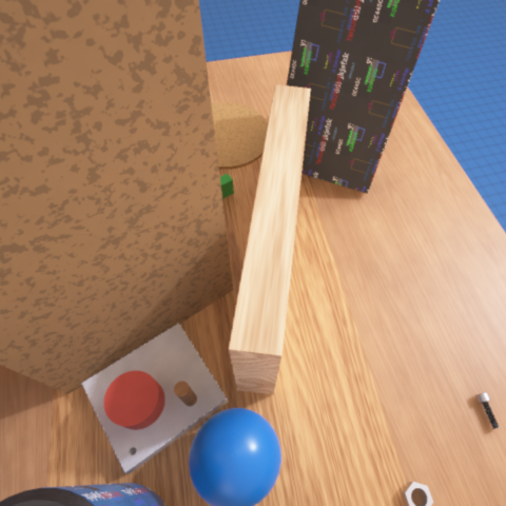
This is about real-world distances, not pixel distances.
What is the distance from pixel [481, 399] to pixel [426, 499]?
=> 0.082 meters.
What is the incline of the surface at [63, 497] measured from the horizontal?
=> 45°.
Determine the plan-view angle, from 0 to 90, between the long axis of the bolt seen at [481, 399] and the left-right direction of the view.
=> 80°.
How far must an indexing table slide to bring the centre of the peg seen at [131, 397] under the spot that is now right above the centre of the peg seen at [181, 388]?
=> 0.034 meters.
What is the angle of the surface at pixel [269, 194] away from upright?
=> 90°.
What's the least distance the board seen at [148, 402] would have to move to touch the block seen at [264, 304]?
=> 0.010 meters.
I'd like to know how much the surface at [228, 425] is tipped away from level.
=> 37°.
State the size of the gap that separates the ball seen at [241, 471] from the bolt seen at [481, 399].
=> 0.154 meters.
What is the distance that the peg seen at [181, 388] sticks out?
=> 0.039 meters.
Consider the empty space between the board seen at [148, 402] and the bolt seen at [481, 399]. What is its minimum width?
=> 0.184 meters.
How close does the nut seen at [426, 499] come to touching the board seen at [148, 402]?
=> 0.132 meters.
